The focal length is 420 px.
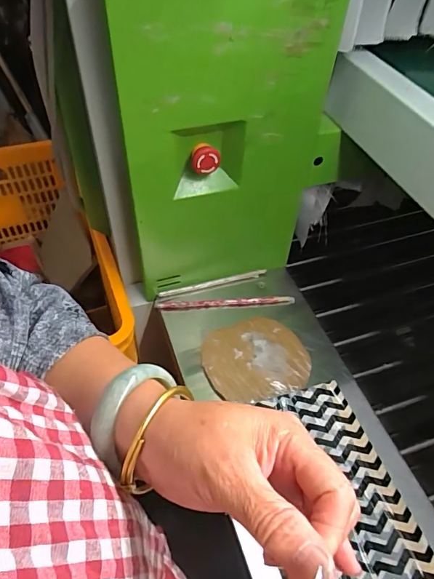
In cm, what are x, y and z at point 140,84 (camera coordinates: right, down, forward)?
(-8.2, -21.9, 46.1)

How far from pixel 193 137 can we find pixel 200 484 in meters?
0.454

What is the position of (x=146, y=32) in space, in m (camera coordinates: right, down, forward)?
(-0.068, -0.249, 0.419)

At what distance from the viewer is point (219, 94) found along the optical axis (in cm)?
48.8

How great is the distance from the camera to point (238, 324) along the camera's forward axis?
66.3 centimetres

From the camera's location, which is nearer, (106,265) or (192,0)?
(192,0)

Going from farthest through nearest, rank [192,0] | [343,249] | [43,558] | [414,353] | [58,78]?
[414,353]
[343,249]
[58,78]
[192,0]
[43,558]

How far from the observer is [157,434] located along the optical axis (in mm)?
209

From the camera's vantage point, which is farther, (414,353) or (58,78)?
(414,353)

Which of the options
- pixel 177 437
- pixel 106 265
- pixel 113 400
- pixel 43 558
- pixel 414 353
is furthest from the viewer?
pixel 414 353

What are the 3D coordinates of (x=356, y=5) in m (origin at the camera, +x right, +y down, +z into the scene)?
(0.157, -0.318, 0.482)

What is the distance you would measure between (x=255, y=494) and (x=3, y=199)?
1086 mm

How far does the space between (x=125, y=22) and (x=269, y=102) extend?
18.6 centimetres

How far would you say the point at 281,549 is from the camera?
6.34 inches

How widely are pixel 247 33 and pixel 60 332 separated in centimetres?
36.1

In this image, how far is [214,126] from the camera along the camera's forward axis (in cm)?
52.2

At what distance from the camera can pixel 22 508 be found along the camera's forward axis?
16.8 centimetres

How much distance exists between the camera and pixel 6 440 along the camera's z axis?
168 millimetres

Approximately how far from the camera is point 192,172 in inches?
22.87

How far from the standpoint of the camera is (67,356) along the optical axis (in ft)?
0.907

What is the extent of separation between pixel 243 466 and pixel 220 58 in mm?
427

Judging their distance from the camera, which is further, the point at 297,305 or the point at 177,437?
the point at 297,305

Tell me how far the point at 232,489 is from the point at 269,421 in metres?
0.038
